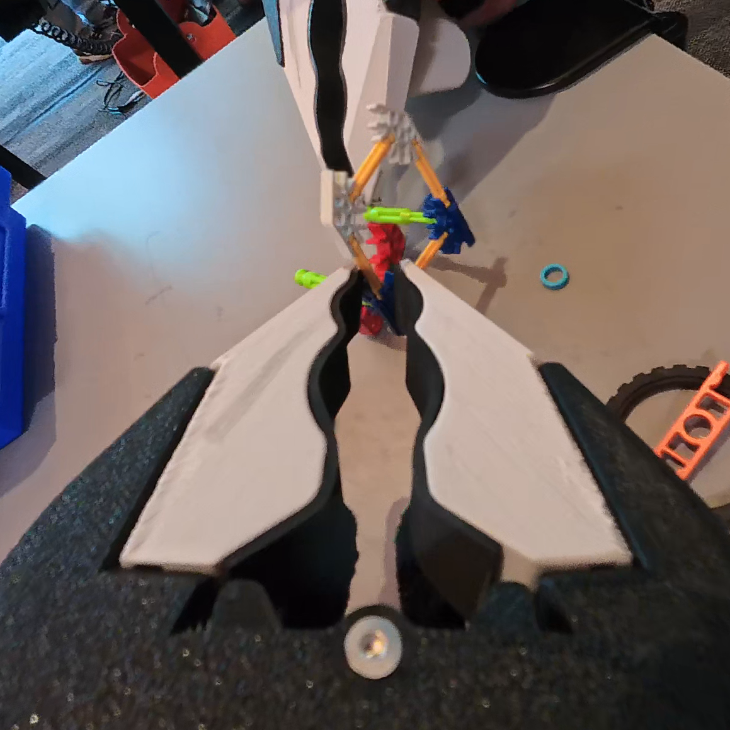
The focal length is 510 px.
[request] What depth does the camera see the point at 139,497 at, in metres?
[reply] Maybe 0.074 m.
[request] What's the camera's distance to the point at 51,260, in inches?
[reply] Maybe 13.2 in.
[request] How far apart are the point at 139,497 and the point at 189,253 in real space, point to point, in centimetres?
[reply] Estimated: 22.5 cm.
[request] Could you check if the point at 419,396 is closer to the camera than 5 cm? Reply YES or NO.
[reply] NO
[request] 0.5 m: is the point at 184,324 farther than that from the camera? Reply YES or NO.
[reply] NO
